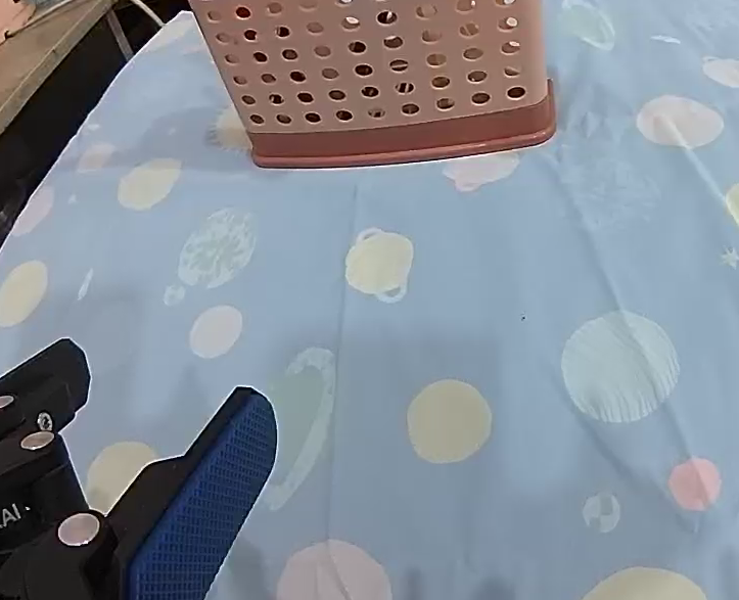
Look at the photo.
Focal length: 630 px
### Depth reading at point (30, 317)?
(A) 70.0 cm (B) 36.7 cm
(B) 36.7 cm

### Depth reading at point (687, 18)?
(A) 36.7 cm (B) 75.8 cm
(A) 36.7 cm

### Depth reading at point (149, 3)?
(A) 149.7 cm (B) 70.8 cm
(B) 70.8 cm

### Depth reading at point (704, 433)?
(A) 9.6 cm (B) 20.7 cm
(B) 20.7 cm

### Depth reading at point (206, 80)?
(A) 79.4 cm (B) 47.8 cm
(B) 47.8 cm

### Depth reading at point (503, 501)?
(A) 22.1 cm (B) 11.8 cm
(A) 22.1 cm

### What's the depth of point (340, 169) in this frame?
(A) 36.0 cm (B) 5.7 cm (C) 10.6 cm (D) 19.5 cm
(A) 36.0 cm

